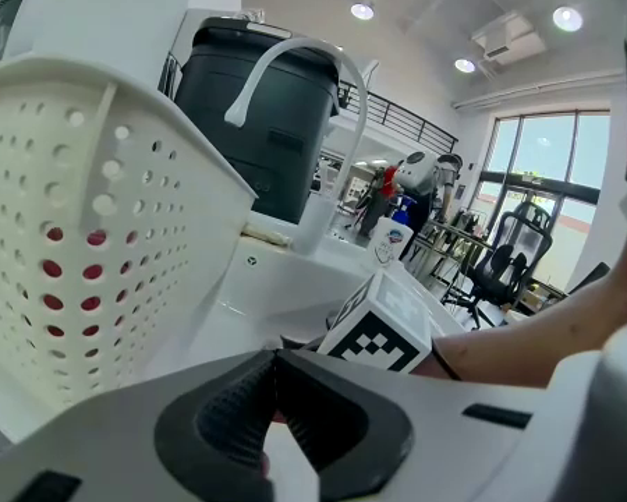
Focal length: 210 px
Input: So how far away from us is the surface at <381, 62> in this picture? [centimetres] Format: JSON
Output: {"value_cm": 434.1}
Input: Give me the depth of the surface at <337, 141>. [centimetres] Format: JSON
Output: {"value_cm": 542.0}
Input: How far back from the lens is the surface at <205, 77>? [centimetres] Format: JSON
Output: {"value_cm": 47.7}
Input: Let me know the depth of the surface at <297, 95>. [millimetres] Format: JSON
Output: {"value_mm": 563}
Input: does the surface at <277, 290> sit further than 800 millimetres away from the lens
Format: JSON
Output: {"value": false}
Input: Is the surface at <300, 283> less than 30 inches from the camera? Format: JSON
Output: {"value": true}
